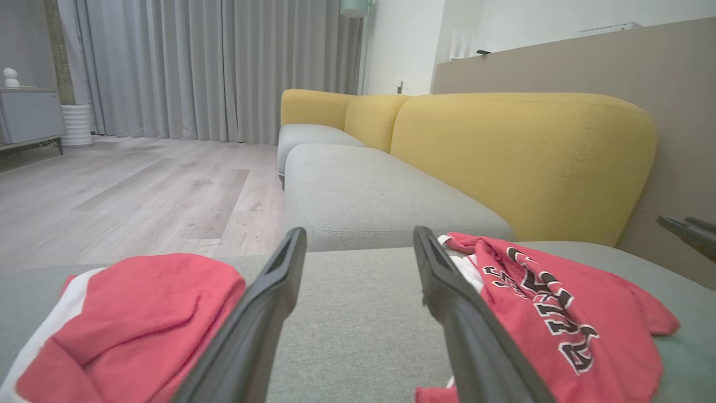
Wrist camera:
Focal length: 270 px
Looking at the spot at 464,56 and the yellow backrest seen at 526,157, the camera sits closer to the yellow backrest seen at 526,157.
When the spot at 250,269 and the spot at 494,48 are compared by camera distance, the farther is the spot at 494,48.
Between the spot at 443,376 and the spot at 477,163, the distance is 81.1 centimeters.
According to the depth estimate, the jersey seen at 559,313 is 23.6 centimeters from the camera.
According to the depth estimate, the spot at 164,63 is 274.9 centimeters from the camera.
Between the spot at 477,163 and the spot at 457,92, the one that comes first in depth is the spot at 477,163.
